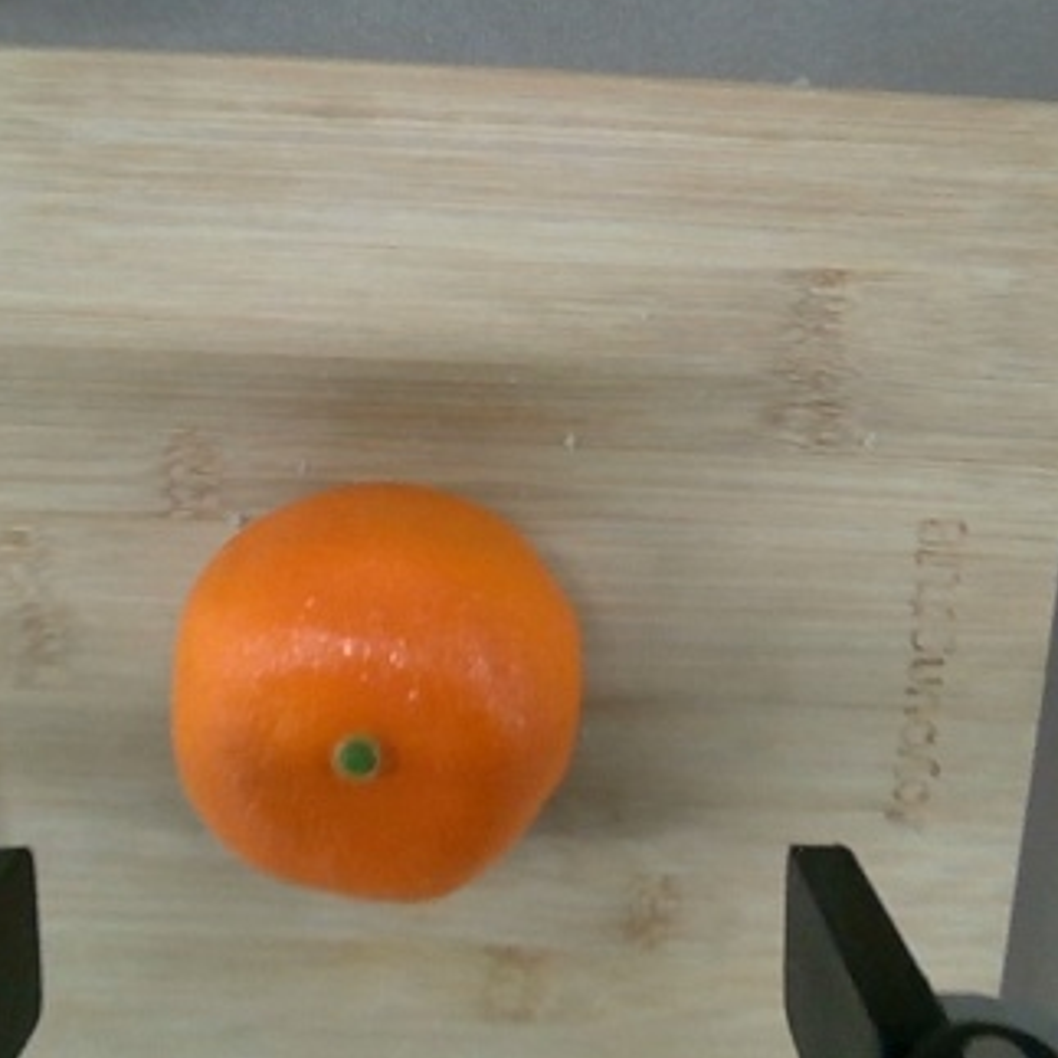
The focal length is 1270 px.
| viewer distance to the orange at (375,692) (inches) | 8.0 |
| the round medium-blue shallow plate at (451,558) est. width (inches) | not in view |
